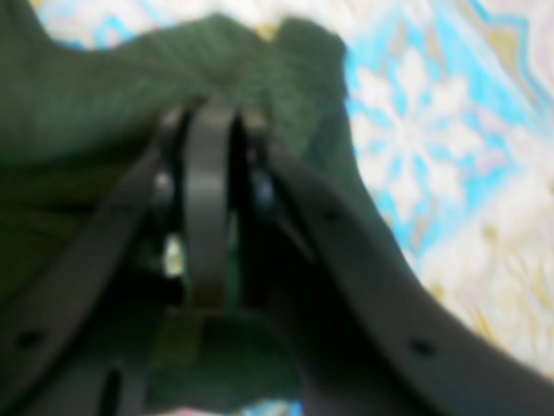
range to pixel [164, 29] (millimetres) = 185
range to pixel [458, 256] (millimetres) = 217
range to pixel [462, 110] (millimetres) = 210
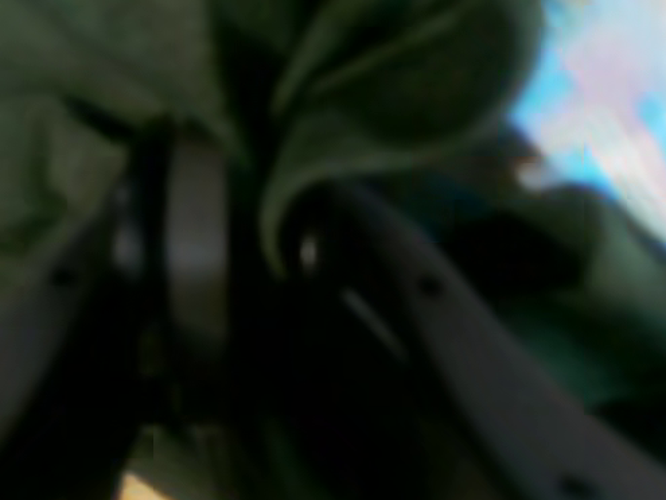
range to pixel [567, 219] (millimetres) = 129
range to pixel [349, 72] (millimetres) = 118
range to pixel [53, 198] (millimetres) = 156
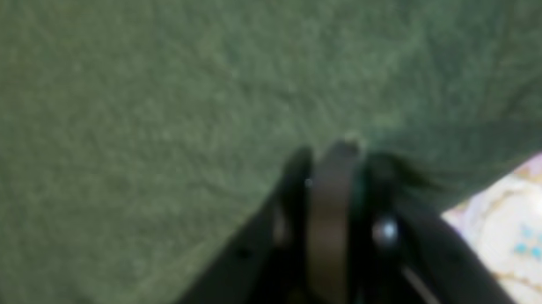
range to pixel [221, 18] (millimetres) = 217
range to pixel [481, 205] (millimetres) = 148
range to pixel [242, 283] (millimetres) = 77
